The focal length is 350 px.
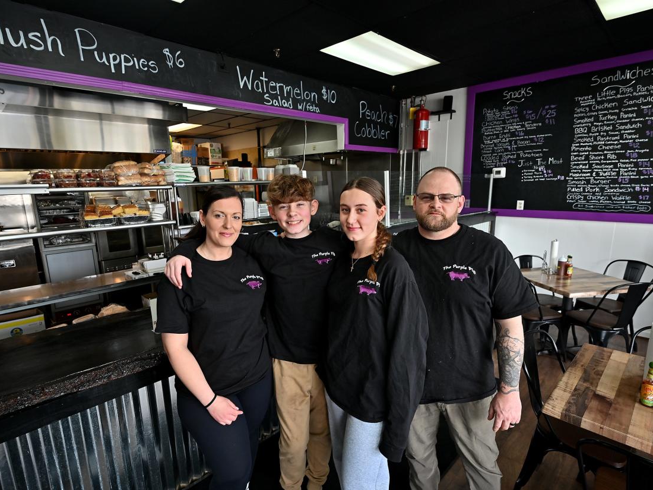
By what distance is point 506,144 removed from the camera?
4616 millimetres

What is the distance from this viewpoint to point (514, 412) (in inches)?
57.3

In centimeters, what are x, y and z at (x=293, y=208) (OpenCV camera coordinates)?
(-14, -16, 152)

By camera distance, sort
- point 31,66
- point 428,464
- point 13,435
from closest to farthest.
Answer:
point 13,435 < point 428,464 < point 31,66

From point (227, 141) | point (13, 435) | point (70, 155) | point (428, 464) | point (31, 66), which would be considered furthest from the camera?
point (227, 141)

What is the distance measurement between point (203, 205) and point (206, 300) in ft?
1.32

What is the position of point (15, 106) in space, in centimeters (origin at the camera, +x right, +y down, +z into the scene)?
(-327, -146, 368)

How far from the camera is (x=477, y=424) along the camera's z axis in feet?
5.08

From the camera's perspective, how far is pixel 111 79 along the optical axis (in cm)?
266

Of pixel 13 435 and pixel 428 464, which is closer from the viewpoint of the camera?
pixel 13 435

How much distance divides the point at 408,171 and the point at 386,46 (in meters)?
2.47

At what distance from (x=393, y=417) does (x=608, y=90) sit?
4498 mm

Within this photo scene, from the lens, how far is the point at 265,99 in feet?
11.9

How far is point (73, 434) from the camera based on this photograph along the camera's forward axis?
4.73 feet

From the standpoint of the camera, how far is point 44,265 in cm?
436

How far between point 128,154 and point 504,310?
5.48 metres

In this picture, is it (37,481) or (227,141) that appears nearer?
(37,481)

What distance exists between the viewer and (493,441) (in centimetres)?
157

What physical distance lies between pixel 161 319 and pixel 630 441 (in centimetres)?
179

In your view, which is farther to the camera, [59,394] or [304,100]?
[304,100]

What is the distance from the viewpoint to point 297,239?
5.17 ft

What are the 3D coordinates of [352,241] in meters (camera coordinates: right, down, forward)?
(0.11, -0.02, 1.53)

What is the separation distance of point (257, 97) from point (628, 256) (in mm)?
4477
